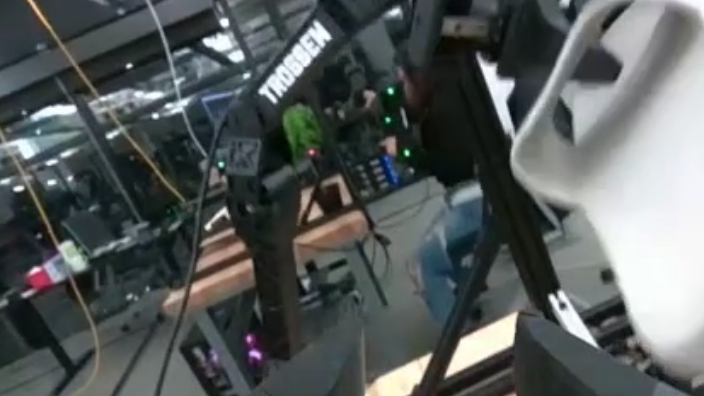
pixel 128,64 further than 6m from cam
No
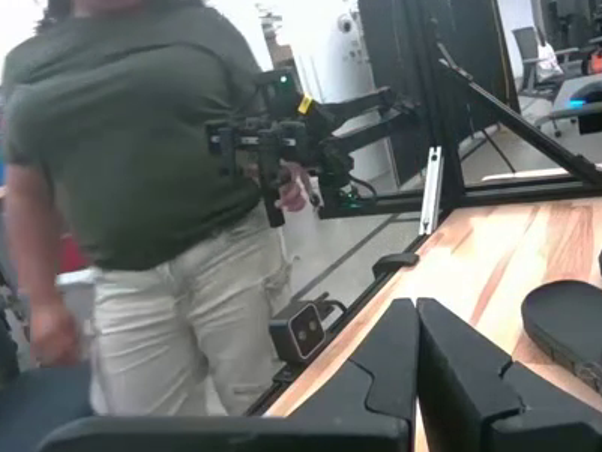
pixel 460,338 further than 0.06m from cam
Yes
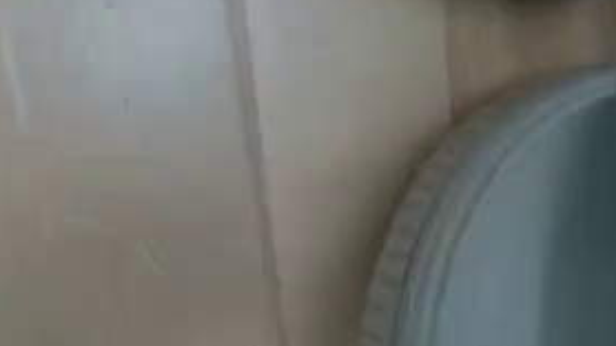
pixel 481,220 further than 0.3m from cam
No
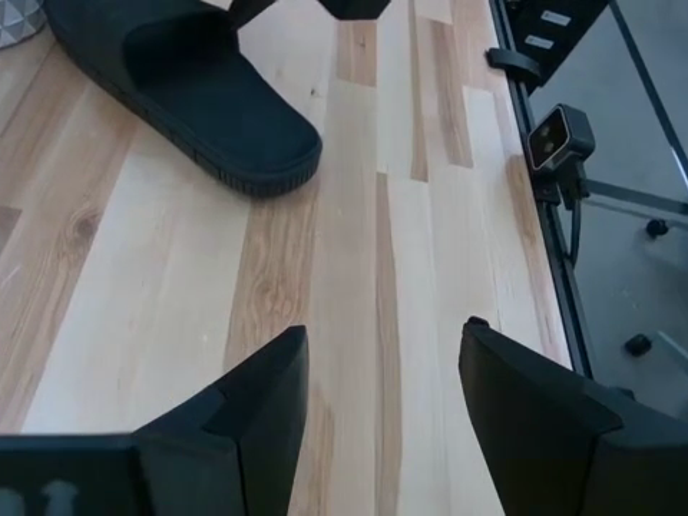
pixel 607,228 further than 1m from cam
Yes
